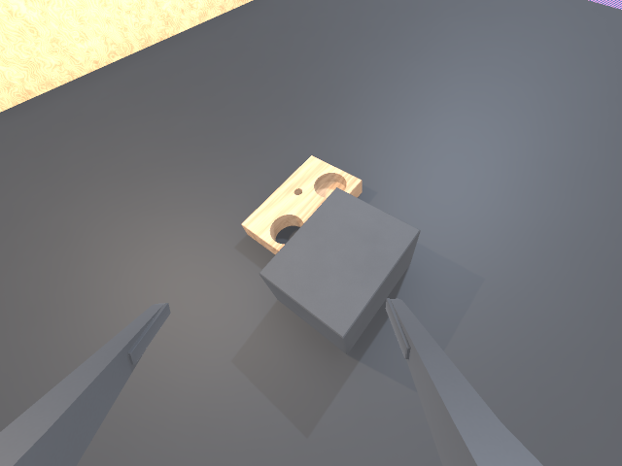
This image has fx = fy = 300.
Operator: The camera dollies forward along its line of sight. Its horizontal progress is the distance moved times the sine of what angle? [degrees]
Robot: 33
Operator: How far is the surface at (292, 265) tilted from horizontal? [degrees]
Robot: 0
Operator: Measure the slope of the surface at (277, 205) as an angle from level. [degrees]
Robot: 0
